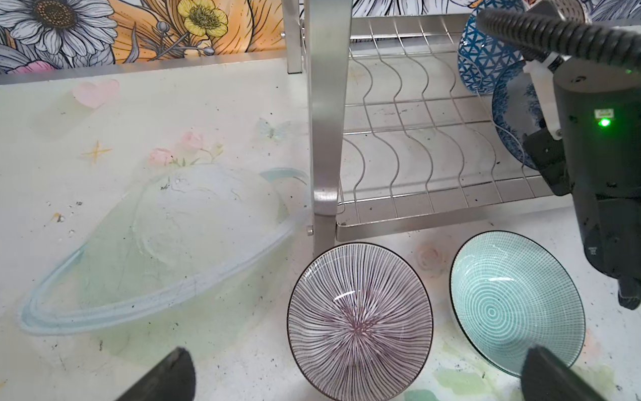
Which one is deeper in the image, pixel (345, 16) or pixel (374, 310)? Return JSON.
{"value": "pixel (374, 310)"}
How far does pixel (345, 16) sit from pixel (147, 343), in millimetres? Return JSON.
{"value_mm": 302}
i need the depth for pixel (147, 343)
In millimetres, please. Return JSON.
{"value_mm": 320}
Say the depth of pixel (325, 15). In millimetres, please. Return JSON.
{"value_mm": 140}
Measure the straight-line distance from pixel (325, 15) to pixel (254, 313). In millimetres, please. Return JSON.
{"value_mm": 261}
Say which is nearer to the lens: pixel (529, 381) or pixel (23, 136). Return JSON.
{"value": "pixel (529, 381)"}
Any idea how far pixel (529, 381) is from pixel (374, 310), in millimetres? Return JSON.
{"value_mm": 227}
